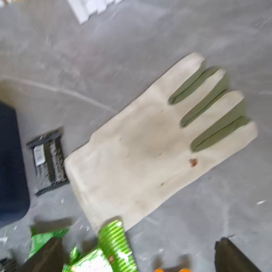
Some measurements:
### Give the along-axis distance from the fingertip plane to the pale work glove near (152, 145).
0.162 metres

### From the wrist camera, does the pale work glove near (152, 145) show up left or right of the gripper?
right

